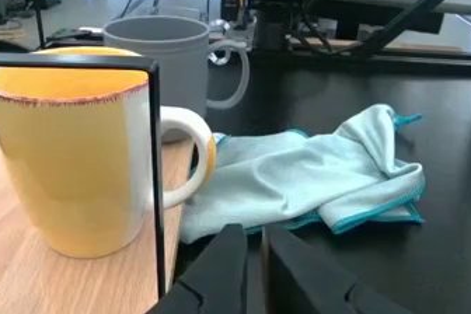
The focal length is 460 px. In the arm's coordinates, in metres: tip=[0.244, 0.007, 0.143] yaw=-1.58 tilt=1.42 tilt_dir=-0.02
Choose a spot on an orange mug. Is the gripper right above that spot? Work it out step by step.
Orange mug: pixel (76, 157)
Spot straight below the gripper: below the picture
Offset right in the picture ~ -0.074 m
Offset up in the picture ~ 0.104 m
Picture right, in the arm's axes = (cos(yaw), sin(yaw)) = (cos(-1.58), sin(-1.58)) = (-0.009, -1.000)
Picture up, in the arm's axes = (-sin(yaw), cos(yaw)) = (1.000, -0.009)
Move = offset right * picture right + offset up * picture up = -0.074 * (-0.009, -1.000) + 0.104 * (1.000, -0.009) = (0.105, 0.073) m
New position = tip + move = (0.244, 0.007) + (0.105, 0.073) = (0.349, 0.080) m
Distance to move = sqrt(0.105**2 + 0.073**2) = 0.128 m
Lined up (within 0.02 m)? 0.128 >= 0.02, so no
